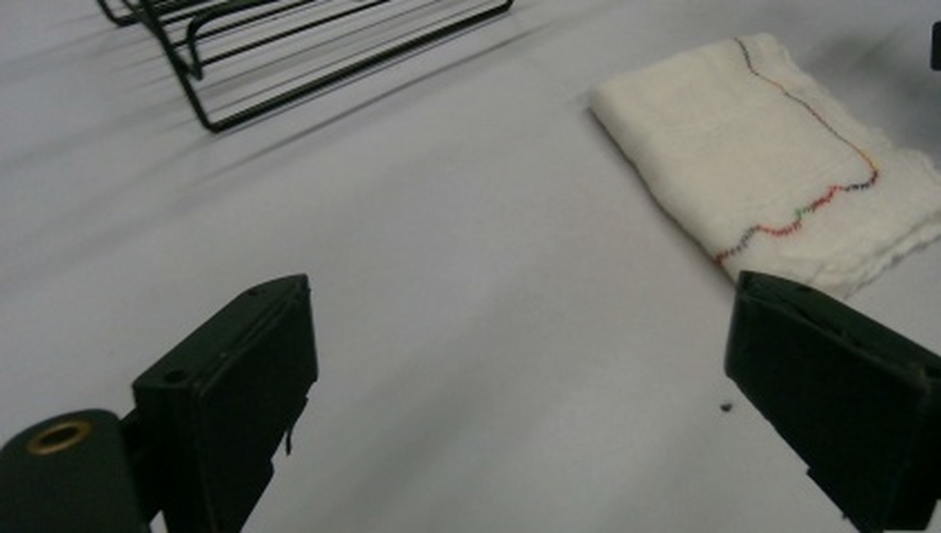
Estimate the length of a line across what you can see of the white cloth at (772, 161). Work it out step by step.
Physical size ≈ 14.1 cm
Edges: (669, 58), (881, 270)
Apparent size = √((881 − 669)² + (270 − 58)²) = 300 px
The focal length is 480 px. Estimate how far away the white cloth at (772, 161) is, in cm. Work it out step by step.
Depth = focal length × physical size / apparent size = 480 × 14.1 / 300 = 22.6 cm
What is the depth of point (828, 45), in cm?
31.4
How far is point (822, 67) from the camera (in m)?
0.30
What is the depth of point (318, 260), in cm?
18.6
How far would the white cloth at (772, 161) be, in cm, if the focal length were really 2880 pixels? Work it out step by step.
Depth = focal length × physical size / apparent size = 2880 × 14.1 / 300 = 135.4 cm
